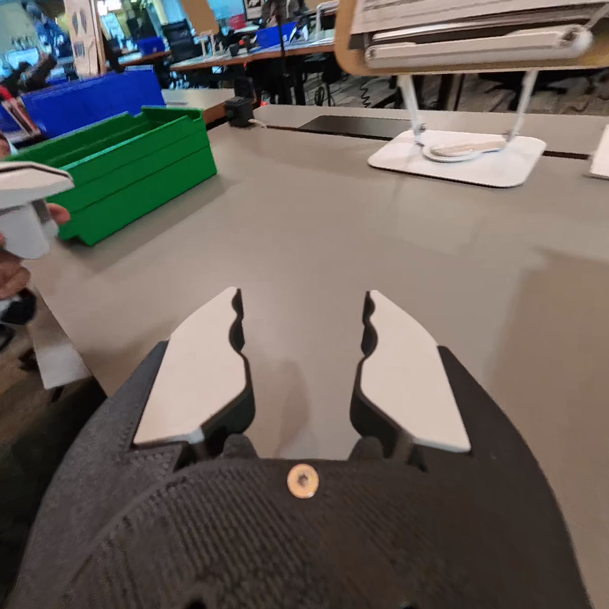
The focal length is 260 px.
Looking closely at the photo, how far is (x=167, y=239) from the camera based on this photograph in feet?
1.25

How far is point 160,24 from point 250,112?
577.2 cm

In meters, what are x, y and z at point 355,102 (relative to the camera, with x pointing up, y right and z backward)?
(2.419, 0.606, -3.061)

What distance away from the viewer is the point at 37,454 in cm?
26.9

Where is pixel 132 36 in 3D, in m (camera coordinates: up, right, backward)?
(4.128, -2.657, -3.937)

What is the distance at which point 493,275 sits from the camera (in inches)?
9.64

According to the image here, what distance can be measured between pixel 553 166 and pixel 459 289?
0.28m

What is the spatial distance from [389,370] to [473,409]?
0.02 m

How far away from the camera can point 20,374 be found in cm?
117.5

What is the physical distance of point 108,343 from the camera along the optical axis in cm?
26.3

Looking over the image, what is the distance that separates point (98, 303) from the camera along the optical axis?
30.9cm

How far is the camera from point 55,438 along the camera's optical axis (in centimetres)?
28.1

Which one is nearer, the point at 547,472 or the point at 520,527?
the point at 520,527

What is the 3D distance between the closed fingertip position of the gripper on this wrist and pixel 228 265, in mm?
199

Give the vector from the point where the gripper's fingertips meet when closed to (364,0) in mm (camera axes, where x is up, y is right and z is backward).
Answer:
(359, 73, -161)

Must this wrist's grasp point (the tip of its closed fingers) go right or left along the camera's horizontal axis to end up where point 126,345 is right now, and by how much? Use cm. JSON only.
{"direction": "left", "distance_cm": 18.0}

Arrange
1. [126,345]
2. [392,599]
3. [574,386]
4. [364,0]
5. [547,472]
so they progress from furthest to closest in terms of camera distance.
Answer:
[364,0] > [126,345] > [574,386] > [547,472] > [392,599]

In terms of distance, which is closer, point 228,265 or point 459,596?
point 459,596

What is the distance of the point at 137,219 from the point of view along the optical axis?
433 mm

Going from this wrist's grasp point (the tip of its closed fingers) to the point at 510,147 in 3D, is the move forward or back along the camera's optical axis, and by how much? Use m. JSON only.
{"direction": "forward", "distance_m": 0.246}

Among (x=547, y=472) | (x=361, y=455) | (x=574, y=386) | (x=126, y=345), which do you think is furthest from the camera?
(x=126, y=345)

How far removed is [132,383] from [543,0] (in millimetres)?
416

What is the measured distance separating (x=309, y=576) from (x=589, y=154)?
0.56 meters

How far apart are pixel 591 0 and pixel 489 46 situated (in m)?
0.07

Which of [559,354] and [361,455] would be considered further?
[559,354]

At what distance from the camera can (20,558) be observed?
19.9 cm

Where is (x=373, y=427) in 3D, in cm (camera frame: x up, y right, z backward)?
(-3.4, 1.9, -7.1)
